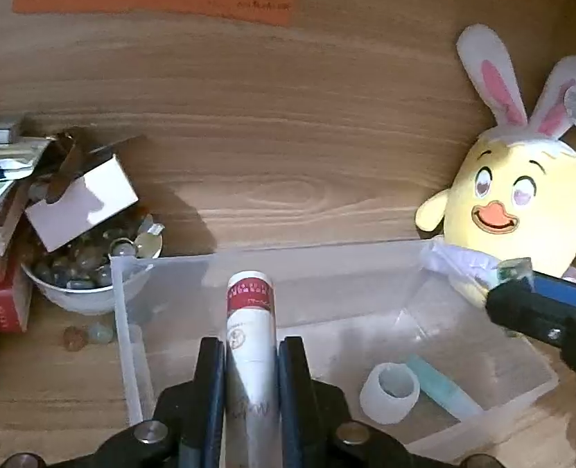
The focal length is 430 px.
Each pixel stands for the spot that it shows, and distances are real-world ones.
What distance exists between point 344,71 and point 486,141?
0.156 metres

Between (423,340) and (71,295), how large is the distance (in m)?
0.282

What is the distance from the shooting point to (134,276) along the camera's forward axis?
0.810 ft

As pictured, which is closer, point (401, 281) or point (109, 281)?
point (109, 281)

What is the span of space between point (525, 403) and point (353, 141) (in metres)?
0.266

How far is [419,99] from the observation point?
1.251 feet

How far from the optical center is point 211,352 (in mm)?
106

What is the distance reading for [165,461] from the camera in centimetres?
6.8

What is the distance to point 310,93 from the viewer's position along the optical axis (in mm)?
344

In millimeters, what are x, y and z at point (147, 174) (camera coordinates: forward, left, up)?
(334, 114, 50)

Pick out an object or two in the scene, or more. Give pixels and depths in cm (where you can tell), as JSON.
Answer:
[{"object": "clear plastic box", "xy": [518, 391]}, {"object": "pale teal stick", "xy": [445, 387], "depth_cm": 28.8}, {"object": "dark red band", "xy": [250, 294]}, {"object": "white tape ring", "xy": [388, 393]}]

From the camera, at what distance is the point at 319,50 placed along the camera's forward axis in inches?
12.78

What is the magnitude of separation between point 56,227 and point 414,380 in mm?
257

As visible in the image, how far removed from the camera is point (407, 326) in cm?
36.3

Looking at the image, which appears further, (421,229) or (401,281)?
(421,229)

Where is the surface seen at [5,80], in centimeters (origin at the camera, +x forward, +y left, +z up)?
(24.8, 20.4, 11.5)

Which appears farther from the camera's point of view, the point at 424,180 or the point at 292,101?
the point at 424,180

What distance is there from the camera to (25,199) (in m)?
0.239
